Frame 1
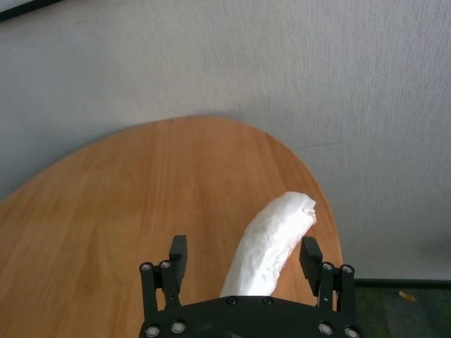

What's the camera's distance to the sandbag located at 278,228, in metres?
Approx. 0.246 m.
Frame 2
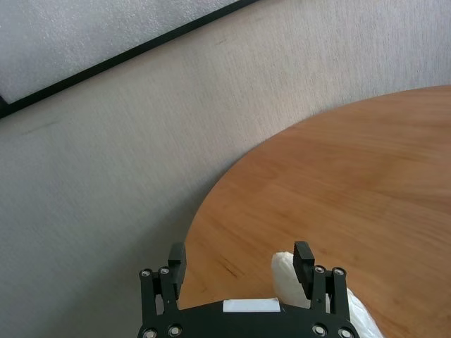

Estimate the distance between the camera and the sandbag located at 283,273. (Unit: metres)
Approx. 0.235 m.
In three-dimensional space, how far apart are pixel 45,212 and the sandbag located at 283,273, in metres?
Approx. 0.424 m.
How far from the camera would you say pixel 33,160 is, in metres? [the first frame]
Approx. 0.718 m.
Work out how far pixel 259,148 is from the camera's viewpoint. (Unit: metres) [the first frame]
Approx. 0.415 m.
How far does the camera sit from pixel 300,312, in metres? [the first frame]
Approx. 0.107 m.
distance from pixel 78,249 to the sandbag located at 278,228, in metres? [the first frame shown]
Approx. 0.282 m.
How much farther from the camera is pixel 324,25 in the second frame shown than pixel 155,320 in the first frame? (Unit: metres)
0.414 m.
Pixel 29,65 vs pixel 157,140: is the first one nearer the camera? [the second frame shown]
Yes.
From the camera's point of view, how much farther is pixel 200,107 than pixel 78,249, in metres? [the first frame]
Approx. 0.162 m.
